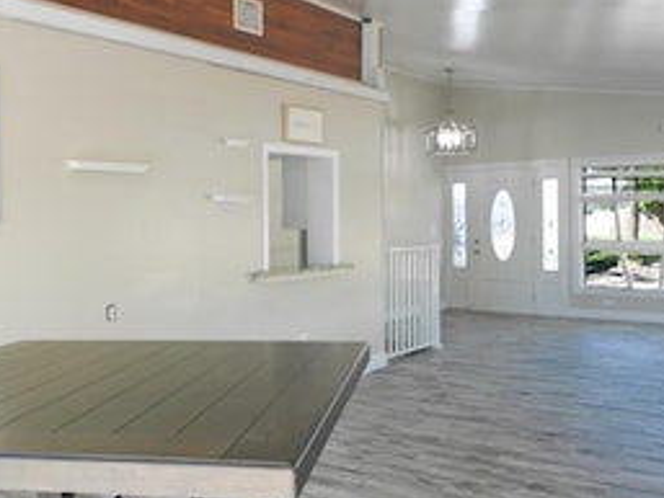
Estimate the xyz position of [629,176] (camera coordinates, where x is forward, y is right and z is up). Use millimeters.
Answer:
(10630, 3924, 948)

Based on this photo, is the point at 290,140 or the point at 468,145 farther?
the point at 468,145

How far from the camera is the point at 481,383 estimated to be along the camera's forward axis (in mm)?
6479

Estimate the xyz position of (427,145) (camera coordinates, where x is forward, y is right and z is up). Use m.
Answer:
(10.15, 1.20, 1.31)

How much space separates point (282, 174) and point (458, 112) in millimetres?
5454

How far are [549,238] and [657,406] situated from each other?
5.76 meters

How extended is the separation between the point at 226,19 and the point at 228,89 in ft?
1.57

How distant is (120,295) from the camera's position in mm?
4557

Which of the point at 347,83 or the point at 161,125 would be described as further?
the point at 347,83

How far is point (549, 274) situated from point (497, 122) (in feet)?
7.55

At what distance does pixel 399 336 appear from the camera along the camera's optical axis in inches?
301

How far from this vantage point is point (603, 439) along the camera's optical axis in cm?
473

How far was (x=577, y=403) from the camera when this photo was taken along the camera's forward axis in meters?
5.70

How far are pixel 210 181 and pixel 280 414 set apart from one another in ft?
12.3

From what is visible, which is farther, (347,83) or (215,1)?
(347,83)

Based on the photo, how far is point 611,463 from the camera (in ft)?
14.0

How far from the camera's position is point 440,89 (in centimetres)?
1142

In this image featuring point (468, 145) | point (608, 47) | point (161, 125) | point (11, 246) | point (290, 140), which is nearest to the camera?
point (11, 246)

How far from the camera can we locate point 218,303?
5315mm

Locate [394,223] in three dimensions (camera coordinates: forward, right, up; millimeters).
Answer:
(10395, 800, 329)

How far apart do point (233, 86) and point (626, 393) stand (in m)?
3.71

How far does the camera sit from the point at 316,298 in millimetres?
6318

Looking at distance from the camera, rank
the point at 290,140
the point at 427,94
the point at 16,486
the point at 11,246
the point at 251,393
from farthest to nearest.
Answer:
1. the point at 427,94
2. the point at 290,140
3. the point at 11,246
4. the point at 251,393
5. the point at 16,486
